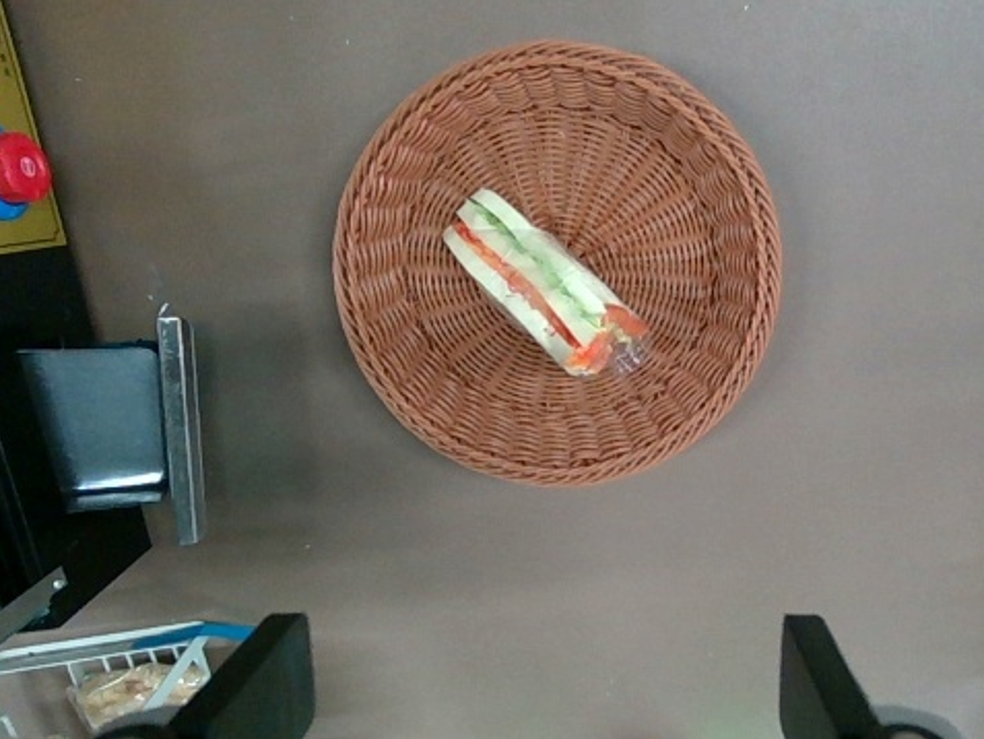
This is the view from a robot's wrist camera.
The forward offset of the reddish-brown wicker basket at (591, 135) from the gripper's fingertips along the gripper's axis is 0.404 m.
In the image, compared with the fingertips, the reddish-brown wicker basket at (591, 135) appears higher.
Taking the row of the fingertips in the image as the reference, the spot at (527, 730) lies below it.
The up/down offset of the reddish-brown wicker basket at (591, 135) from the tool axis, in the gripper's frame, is 0.147 m up.
